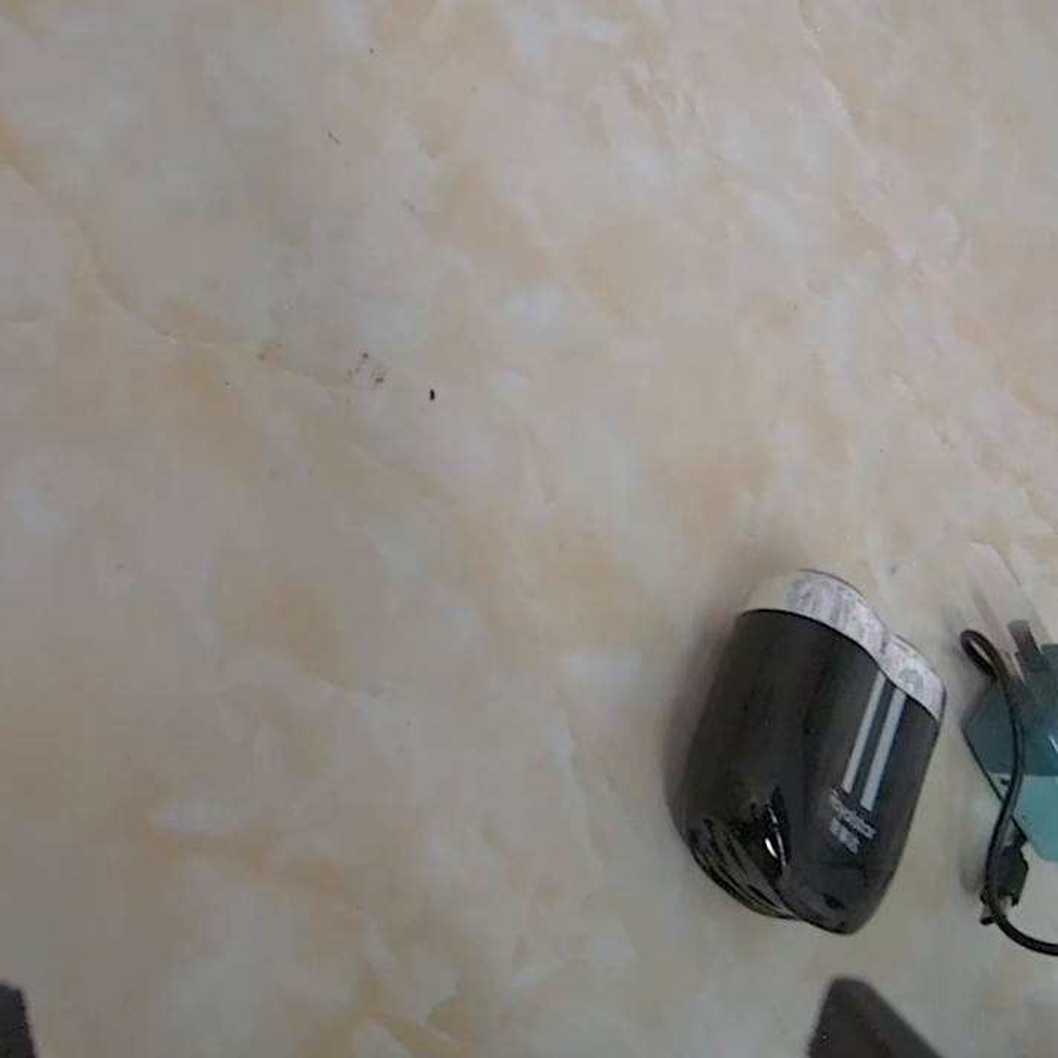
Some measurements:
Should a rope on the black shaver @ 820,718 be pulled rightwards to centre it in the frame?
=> No.
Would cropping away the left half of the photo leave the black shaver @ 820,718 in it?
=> Yes.
